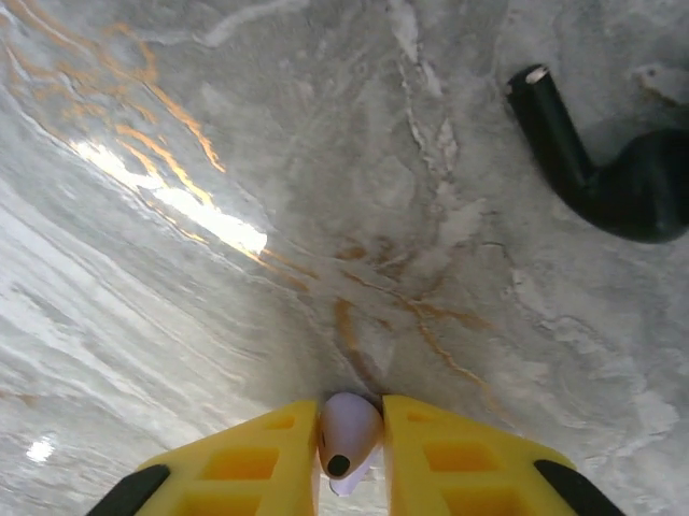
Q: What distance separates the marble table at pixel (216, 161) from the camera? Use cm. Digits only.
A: 7.2
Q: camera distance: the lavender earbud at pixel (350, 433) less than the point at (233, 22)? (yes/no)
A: no
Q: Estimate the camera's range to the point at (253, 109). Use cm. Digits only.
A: 6.7
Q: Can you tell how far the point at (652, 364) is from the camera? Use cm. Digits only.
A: 8.1
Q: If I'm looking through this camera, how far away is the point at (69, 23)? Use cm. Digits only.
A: 6.4
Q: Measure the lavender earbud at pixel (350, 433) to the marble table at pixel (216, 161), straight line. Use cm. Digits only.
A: 6.0
